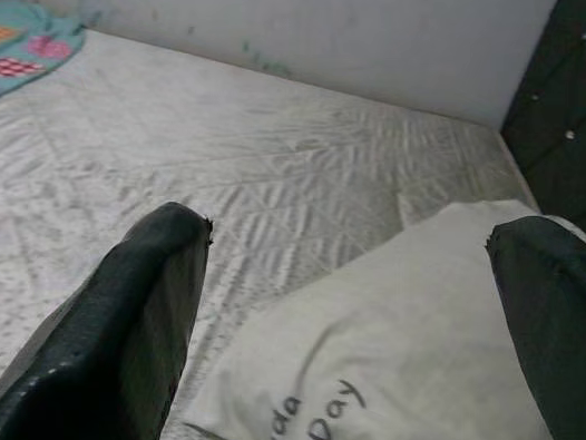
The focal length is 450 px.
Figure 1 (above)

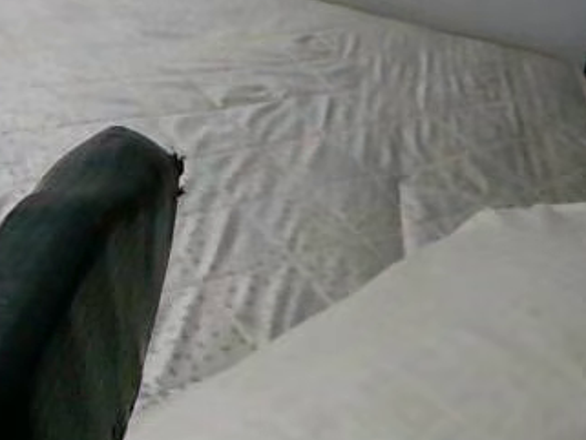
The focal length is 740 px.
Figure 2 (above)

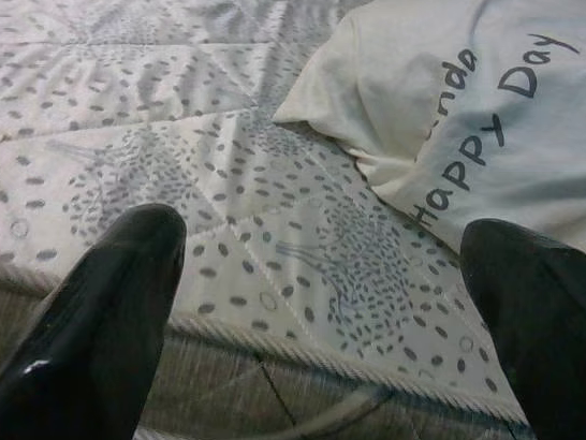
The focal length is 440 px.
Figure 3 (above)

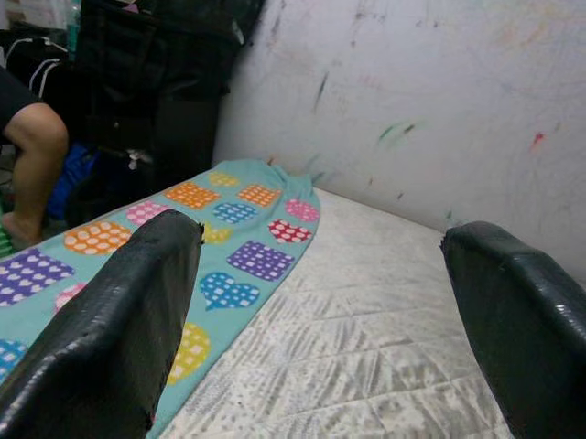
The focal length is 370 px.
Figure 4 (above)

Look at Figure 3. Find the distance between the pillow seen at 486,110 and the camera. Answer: From the lens, the pillow seen at 486,110 is about 277 millimetres away.
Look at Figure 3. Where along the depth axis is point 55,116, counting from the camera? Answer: The camera is separated from point 55,116 by 280 millimetres.
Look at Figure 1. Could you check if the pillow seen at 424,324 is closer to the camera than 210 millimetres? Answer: nope
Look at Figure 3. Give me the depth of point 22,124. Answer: The camera sees point 22,124 at a depth of 266 millimetres.
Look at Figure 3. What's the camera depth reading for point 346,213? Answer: Measured from the camera, point 346,213 is 309 millimetres away.
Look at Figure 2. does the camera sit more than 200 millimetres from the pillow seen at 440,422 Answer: yep
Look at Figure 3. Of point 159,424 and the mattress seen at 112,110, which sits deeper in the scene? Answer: Between point 159,424 and the mattress seen at 112,110, the one lying at greater depth is the mattress seen at 112,110.
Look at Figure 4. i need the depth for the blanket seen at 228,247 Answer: The blanket seen at 228,247 is at a depth of 911 millimetres.
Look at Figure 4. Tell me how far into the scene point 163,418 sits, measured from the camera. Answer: From the lens, point 163,418 is about 502 millimetres away.
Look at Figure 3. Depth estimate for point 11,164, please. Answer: Measured from the camera, point 11,164 is 244 millimetres away.
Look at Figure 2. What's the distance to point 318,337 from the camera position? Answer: Point 318,337 is at a depth of 506 millimetres.
